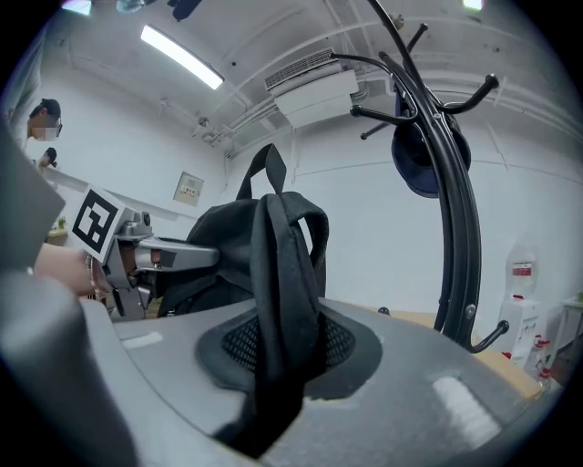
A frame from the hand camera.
Depth of the surface at column 381, row 155 from the viewer? (in mm) A rough figure will do. Number only.
1161
Can you see whether the surface at column 226, row 121 or the surface at column 381, row 151 is farther from the camera?
surface at column 226, row 121
Is it the surface at column 311, row 104 or the surface at column 371, row 289 that's farther from the camera?
surface at column 311, row 104
How far away from the viewer does the surface at column 369, row 240 sit? (in mm) A rough figure will do. Number only.
1105
Tell me the distance from the camera to the surface at column 172, row 167. (in mm) A rough figure will do. Number only.
1795
